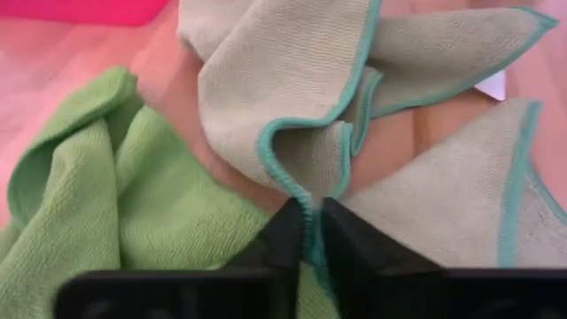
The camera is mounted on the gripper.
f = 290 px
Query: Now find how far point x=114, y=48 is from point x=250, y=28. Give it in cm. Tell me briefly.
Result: It's about 18.3 cm.
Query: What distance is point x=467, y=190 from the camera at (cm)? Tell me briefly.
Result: It's about 14.5 cm away.
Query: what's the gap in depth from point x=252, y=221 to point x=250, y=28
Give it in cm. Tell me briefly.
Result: I'd say 2.1 cm.
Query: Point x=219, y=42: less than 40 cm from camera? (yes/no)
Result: yes
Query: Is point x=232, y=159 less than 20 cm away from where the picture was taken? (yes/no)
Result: yes
